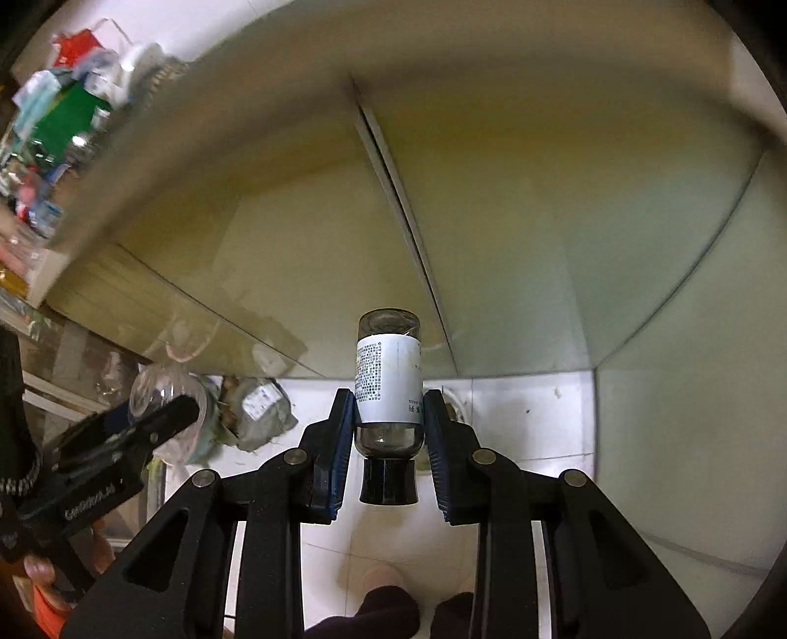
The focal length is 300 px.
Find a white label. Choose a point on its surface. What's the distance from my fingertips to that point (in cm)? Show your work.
Where the fingertips would meet: at (387, 407), depth ~ 12.9 cm
White label: at (389, 387), depth ~ 11.1 cm
Forward = object depth - fingertip depth = 11.1 - 12.9 = -1.8 cm
Right of the fingertips ~ 0.1 cm
Down from the fingertips ~ -1.3 cm
Total distance = sqrt(forward**2 + right**2 + down**2) = sqrt((-1.8)**2 + 0.1**2 + (-1.3)**2) = 2.2 cm
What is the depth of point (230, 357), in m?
0.69
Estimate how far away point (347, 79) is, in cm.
11.4
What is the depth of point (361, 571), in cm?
59.5
